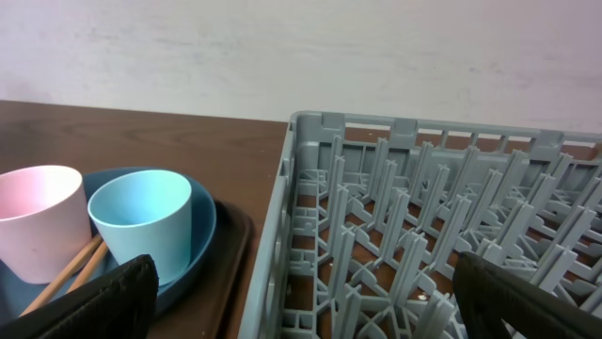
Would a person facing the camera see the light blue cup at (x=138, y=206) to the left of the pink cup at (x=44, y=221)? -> yes
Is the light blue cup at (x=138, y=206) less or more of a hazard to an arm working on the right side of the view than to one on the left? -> less
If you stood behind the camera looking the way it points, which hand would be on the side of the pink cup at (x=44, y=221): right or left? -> left
